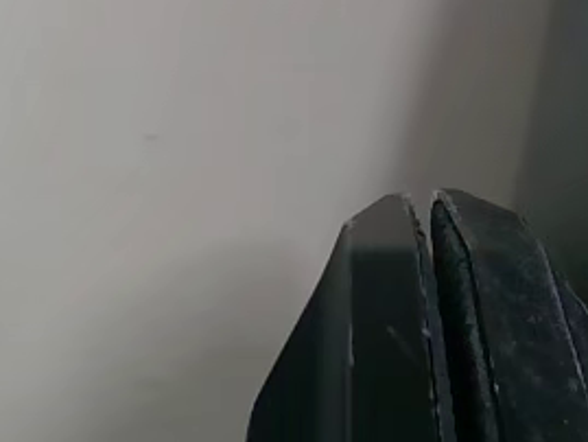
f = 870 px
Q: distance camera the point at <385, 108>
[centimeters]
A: Somewhere near 14 centimeters.
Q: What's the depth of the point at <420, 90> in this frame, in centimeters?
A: 14 centimeters or so.
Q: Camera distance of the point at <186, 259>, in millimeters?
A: 132 millimeters or so.
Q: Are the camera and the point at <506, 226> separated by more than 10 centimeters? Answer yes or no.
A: No
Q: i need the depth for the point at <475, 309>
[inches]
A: Roughly 3 inches from the viewpoint.
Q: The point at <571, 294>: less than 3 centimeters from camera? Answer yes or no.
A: No
